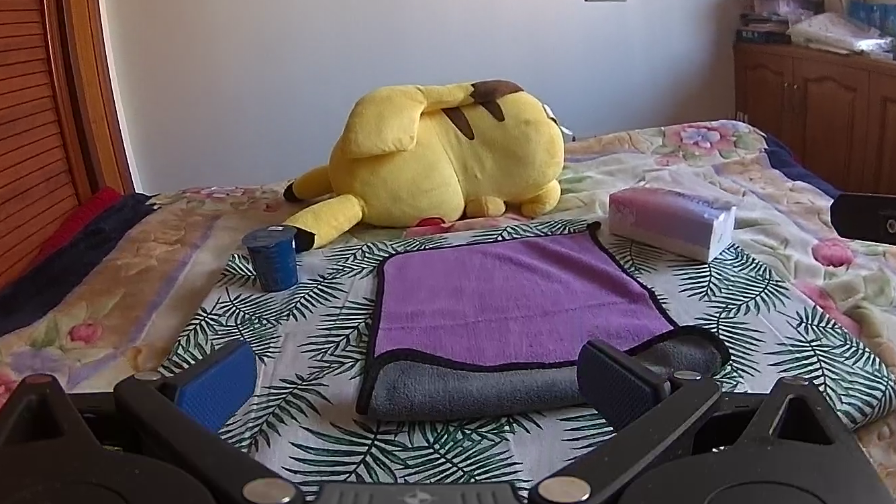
**Question:** A gripper sweeps horizontally across the image from the right edge to the left edge. Which does it pass first, the yellow plush toy or the pink tissue pack?
A) the yellow plush toy
B) the pink tissue pack
**Answer:** B

**Question:** Which half of the frame is the better place to drop a tool that must not touch the pink tissue pack, right or left?
A) left
B) right
**Answer:** A

